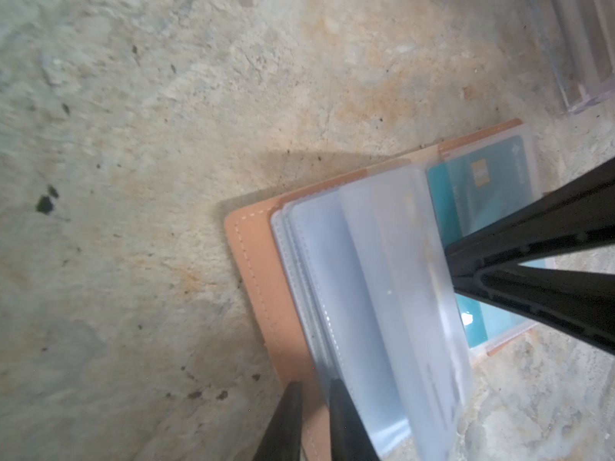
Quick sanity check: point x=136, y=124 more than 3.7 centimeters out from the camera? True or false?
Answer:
true
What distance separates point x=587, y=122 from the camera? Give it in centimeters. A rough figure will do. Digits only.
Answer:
16
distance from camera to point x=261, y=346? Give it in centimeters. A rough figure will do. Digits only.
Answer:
9
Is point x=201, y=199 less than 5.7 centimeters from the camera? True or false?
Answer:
false
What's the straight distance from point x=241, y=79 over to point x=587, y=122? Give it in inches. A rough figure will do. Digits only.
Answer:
8
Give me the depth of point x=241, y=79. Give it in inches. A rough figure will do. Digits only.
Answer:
4
